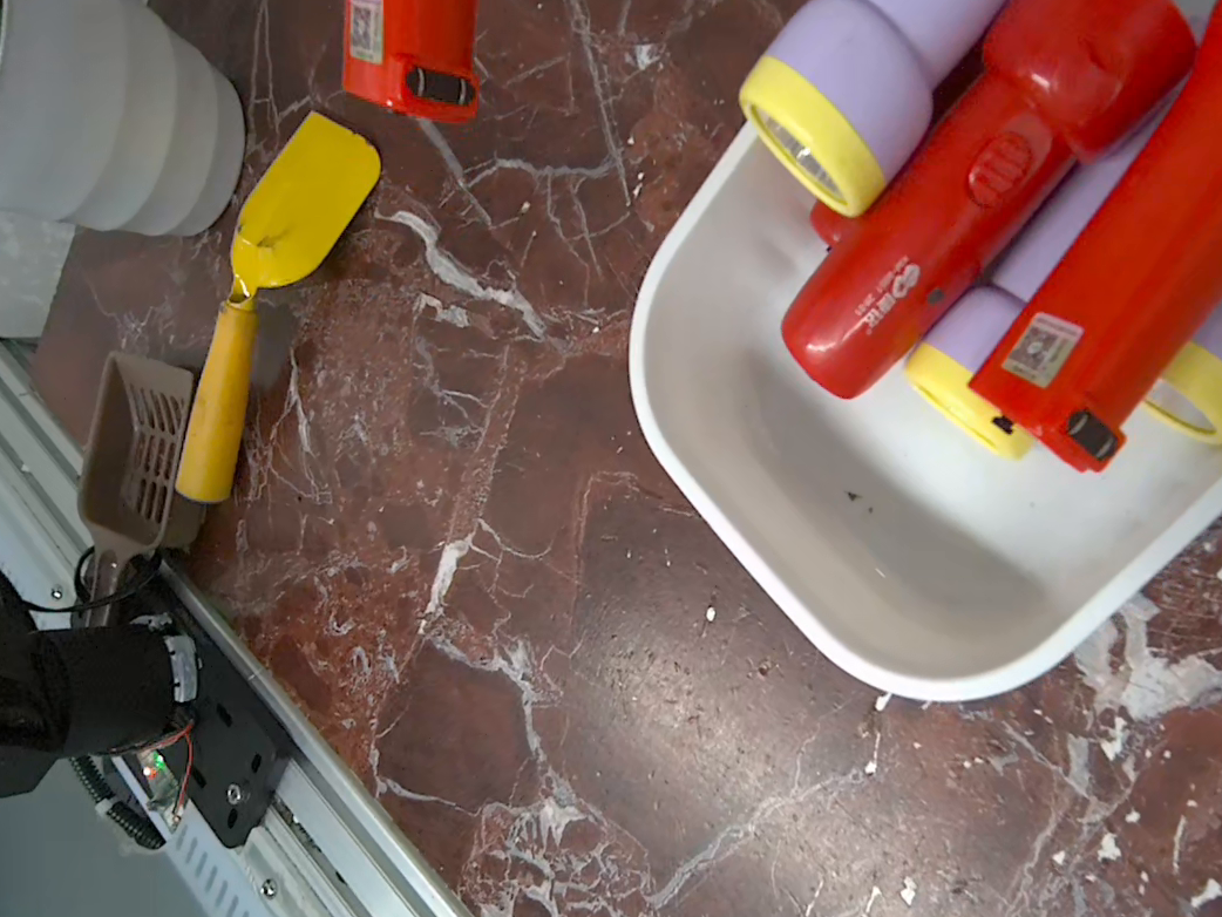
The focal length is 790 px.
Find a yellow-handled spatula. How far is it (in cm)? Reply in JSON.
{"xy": [317, 182], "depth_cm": 39.5}
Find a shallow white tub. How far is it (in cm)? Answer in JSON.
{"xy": [942, 563], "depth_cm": 27.3}
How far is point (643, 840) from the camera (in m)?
0.326
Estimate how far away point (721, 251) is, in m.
0.262
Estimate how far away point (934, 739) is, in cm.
27.6
